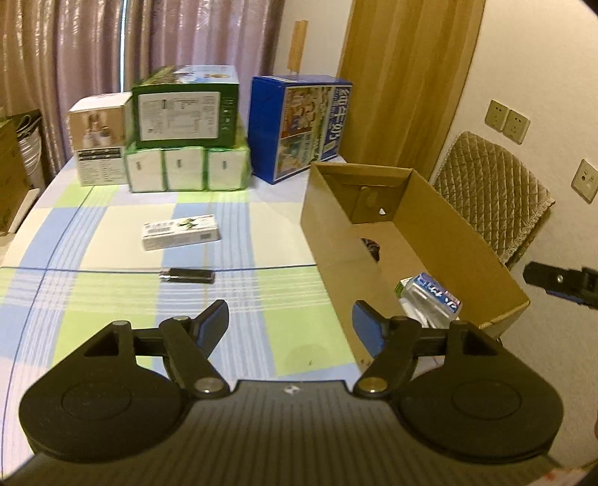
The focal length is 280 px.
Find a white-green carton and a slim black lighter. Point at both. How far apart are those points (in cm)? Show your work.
White-green carton: at (181, 232), depth: about 41.5 cm
Slim black lighter: at (187, 276), depth: about 38.1 cm
Offset across the image: about 6.7 cm
Depth offset = 41.5 - 38.1 = 3.4 cm
Total distance = sqrt(offset across the image^2 + depth offset^2) = sqrt(6.7^2 + 3.4^2) = 7.5 cm
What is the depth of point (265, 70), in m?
1.291
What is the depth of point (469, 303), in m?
0.371
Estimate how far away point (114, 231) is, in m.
0.423
